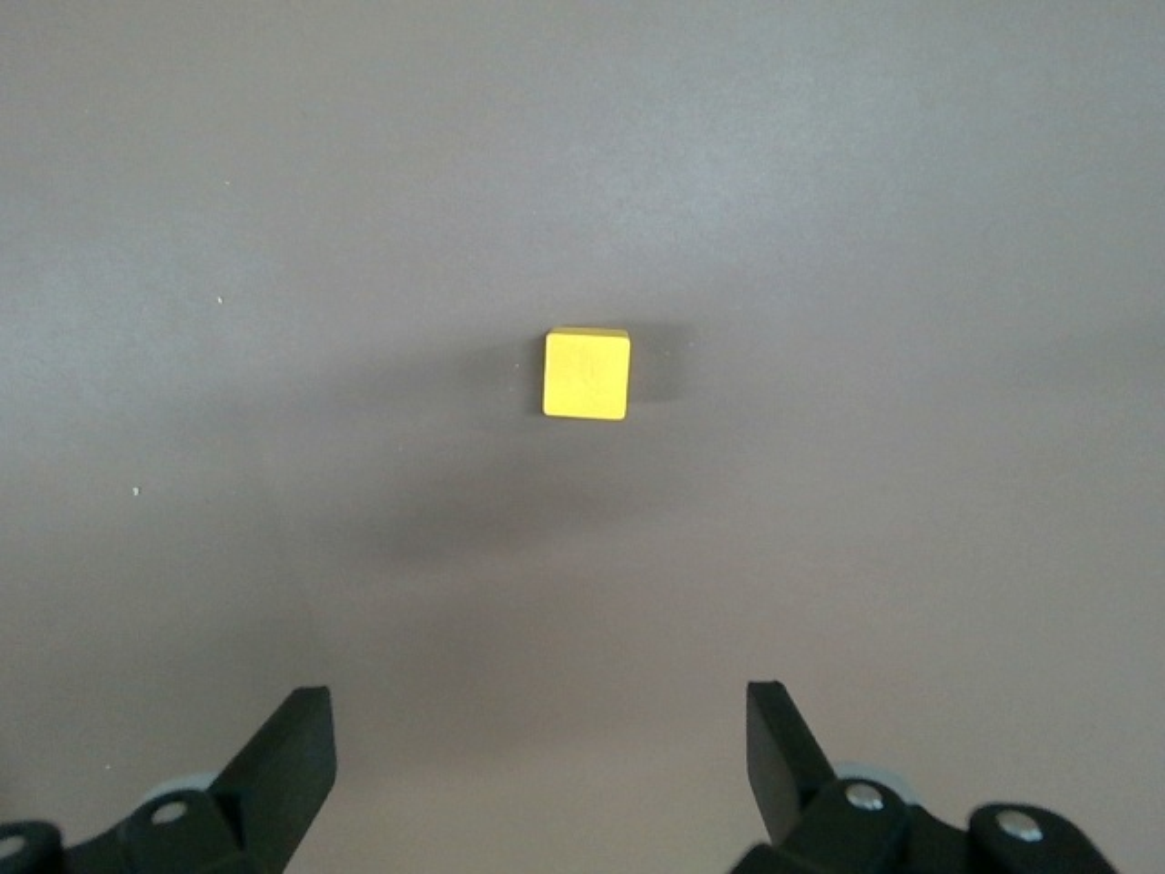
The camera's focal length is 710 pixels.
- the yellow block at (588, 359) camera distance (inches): 16.9
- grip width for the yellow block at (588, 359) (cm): 5.1
